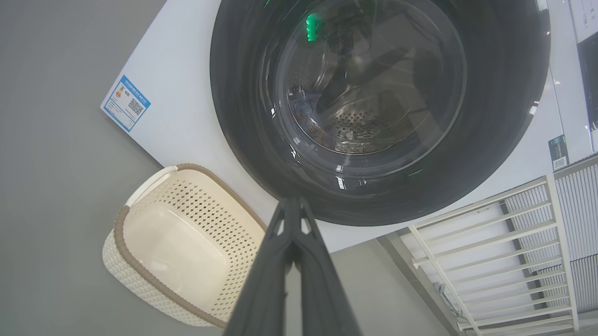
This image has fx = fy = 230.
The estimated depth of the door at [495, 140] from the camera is 34 cm.
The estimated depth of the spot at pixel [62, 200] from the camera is 36 cm.
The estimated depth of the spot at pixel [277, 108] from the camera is 41 cm.
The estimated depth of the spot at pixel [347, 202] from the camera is 46 cm.
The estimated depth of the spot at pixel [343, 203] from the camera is 46 cm.
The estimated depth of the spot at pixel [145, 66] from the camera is 39 cm.
